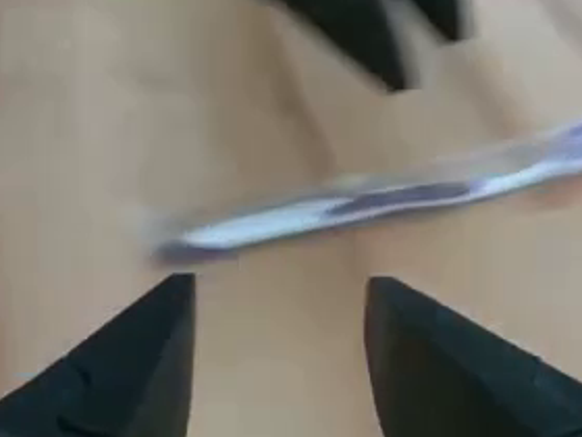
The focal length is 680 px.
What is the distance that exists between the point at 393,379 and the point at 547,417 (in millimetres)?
30

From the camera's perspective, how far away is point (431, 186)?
0.263 metres

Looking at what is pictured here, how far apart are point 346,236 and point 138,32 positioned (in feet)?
0.491

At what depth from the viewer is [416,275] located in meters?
0.238

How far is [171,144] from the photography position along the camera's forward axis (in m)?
0.271

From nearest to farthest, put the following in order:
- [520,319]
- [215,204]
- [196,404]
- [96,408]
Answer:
[96,408]
[196,404]
[520,319]
[215,204]

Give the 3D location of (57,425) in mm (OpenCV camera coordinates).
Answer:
(-21, 18, 59)

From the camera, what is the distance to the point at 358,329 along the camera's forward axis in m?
0.224

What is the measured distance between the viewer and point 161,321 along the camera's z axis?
83 mm

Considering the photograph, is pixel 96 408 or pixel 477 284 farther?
pixel 477 284

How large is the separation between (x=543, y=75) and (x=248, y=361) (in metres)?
0.192

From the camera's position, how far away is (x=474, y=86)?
0.302 m

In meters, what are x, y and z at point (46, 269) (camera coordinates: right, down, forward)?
(-0.086, 0.018, 0.230)

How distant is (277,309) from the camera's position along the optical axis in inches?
8.92

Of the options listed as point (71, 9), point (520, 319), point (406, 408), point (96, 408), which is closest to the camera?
point (96, 408)

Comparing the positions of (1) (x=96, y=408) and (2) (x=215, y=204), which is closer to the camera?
(1) (x=96, y=408)

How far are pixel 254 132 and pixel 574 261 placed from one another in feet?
0.423

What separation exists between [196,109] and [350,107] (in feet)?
0.215

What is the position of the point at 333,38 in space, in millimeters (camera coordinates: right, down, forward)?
(13, -59, 220)

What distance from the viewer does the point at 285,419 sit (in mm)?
204

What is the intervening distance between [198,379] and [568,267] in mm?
134

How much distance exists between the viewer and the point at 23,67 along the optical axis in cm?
29.5

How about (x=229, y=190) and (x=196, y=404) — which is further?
(x=229, y=190)
